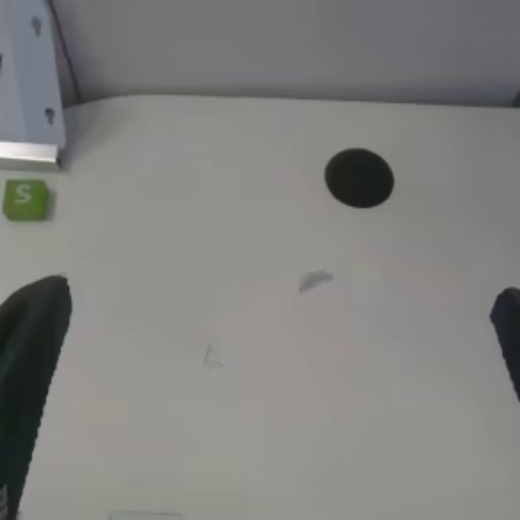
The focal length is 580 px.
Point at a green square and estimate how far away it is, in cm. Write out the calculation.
Location: (29, 195)
Opposite edges: (4, 200), (48, 200)
Span in pixels = 48 - 4 = 44 px
True span ~ 3.5 cm
Distance from the camera = focal length * true span / span in pixels = 580 * 3.5 / 44 = 46.1 cm
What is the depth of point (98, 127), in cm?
49.9
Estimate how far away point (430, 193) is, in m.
0.49
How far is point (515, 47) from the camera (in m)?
0.48
